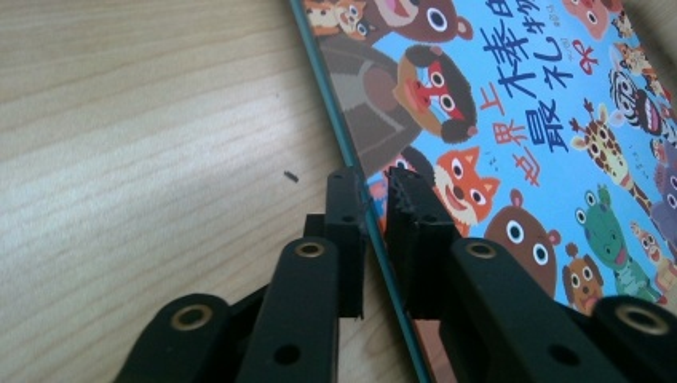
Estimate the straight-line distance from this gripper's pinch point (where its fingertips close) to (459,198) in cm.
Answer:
4.0

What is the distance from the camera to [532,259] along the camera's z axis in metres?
0.139

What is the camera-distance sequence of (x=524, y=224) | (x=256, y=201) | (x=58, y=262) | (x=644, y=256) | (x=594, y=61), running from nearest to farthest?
1. (x=58, y=262)
2. (x=256, y=201)
3. (x=524, y=224)
4. (x=644, y=256)
5. (x=594, y=61)

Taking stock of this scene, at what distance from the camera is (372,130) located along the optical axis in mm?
122

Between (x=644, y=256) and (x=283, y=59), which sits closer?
(x=283, y=59)

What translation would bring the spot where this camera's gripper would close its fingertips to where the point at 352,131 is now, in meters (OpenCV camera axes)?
(-0.005, -0.022, 0.006)

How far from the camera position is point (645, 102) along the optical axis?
0.732 feet

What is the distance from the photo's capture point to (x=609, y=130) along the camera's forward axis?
196mm

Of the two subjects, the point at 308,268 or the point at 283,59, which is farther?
the point at 283,59

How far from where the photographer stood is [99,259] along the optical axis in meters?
0.098

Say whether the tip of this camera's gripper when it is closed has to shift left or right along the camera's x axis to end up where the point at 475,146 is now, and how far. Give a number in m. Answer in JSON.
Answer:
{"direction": "right", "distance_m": 0.048}

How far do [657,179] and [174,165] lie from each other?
0.259m

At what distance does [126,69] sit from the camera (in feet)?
0.377

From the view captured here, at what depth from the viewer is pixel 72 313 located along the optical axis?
9.3cm

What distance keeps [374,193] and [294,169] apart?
36mm

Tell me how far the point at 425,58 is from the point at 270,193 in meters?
0.089

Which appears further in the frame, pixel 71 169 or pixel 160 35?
pixel 160 35

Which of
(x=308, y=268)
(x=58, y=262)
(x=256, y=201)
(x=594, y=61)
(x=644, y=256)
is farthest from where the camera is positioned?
(x=594, y=61)

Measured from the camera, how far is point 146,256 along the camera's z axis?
103 millimetres

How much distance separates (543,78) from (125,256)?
0.204 meters

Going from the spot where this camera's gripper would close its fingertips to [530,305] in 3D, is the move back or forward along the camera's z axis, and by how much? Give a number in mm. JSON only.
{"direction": "back", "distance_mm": 54}

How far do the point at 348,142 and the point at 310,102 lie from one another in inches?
1.34

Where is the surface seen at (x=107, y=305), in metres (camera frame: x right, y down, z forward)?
(-0.065, 0.032, 0.097)

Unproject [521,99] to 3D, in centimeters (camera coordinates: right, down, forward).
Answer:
(9.0, -4.5, 17.0)

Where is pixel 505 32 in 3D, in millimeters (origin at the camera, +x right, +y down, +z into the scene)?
(86, -82, 178)

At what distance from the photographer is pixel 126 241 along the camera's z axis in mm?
102

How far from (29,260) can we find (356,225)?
8.9 cm
